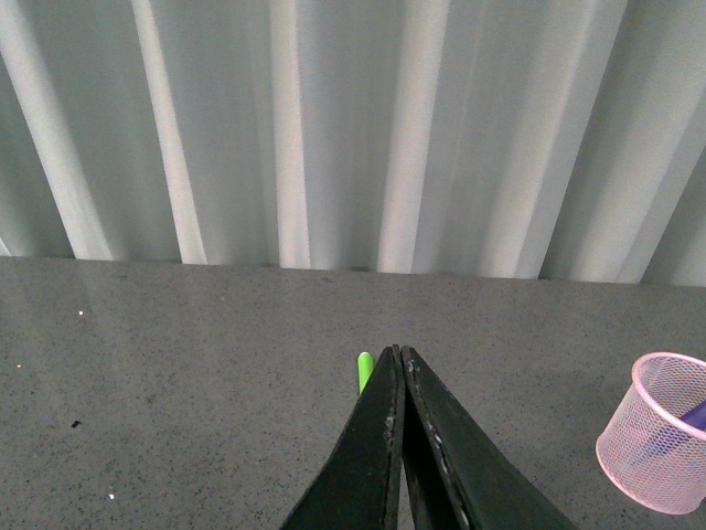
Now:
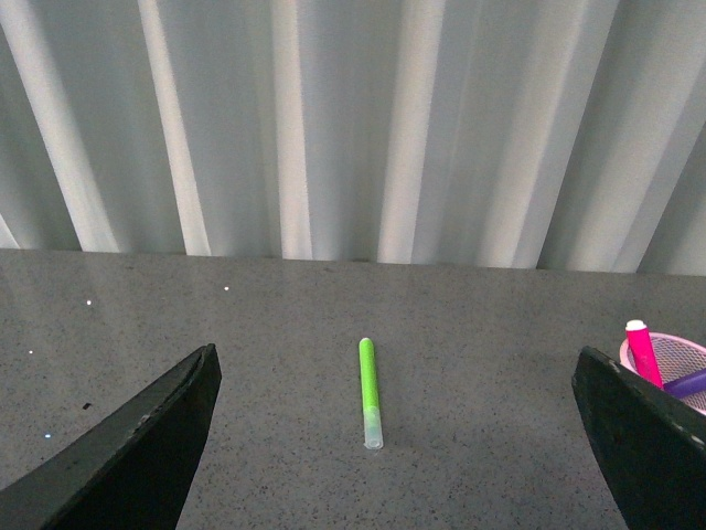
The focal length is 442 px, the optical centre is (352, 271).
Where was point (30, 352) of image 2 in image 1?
[18, 366]
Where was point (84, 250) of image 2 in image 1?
[77, 257]
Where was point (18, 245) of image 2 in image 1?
[9, 253]
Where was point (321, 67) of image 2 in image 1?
[320, 74]
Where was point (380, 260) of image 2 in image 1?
[379, 269]
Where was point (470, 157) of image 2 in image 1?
[472, 165]
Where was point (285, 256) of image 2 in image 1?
[282, 265]
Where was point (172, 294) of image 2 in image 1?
[167, 304]
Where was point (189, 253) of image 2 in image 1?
[184, 261]
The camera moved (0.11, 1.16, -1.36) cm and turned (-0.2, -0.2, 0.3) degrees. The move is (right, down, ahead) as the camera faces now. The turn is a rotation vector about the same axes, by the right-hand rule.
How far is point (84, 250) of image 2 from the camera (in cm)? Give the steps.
Same point in image 1: (77, 257)
Lens distortion: small
Without the rotation = (77, 257) rotated by (0.2, 0.2, -0.3) degrees = (79, 257)
Disparity in y = 257 − 250 = 7 px, too small to triangulate
Depth ≈ 66.7 cm
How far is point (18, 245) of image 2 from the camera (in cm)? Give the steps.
Same point in image 1: (9, 253)
Lens distortion: small
Without the rotation = (9, 253) rotated by (0.2, 0.2, -0.3) degrees = (11, 253)
Disparity in y = 253 − 245 = 8 px, too small to triangulate
Depth ≈ 66.5 cm
